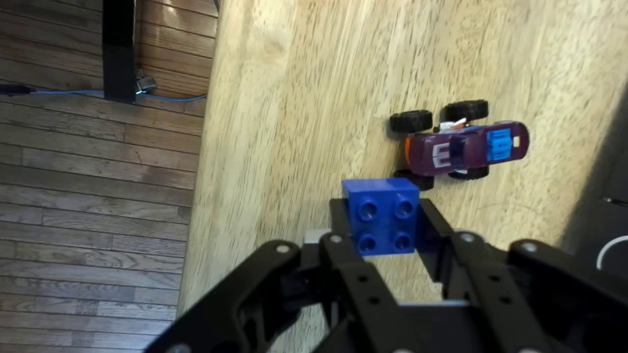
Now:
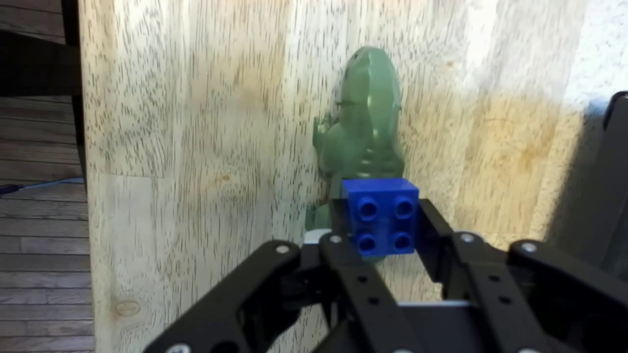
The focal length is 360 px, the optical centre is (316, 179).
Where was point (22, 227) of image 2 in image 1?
[27, 137]
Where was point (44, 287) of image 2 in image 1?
[40, 206]
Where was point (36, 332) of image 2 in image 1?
[25, 256]
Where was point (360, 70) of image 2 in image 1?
out of view
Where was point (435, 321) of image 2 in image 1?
on the gripper
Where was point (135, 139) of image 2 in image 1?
out of view
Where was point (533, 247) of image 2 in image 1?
on the gripper
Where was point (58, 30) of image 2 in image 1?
out of view
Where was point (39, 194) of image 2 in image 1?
[49, 103]
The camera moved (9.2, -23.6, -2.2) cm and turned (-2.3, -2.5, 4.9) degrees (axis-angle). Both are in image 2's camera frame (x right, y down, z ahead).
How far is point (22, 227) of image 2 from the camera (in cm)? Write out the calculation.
In image 1: (27, 137)
Lens distortion: small
With the camera's turn undone = (27, 137) rotated by (2.3, 2.5, -4.9) degrees = (48, 147)
Disparity in y = 147 - 227 = -80 px
Pixels from centre = 147 - 179 = -32 px
Depth = (focal length * move down - pixels from centre * move ahead) / disparity = (360 * (-23.6) - (-32) * (-2.2)) / (-80) = (-8496 - 70.4) / (-80) = -8566.4 / (-80) = 107.1 cm
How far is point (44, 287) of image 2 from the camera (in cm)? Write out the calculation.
In image 1: (40, 206)
Lens distortion: small
With the camera's turn undone = (40, 206) rotated by (2.3, 2.5, -4.9) degrees = (68, 213)
Disparity in y = 213 - 287 = -74 px
Pixels from centre = 213 - 179 = 34 px
Depth = (focal length * move down - pixels from centre * move ahead) / disparity = (360 * (-23.6) - 34 * (-2.2)) / (-74) = (-8496 - (-74.8)) / (-74) = -8421.2 / (-74) = 113.8 cm
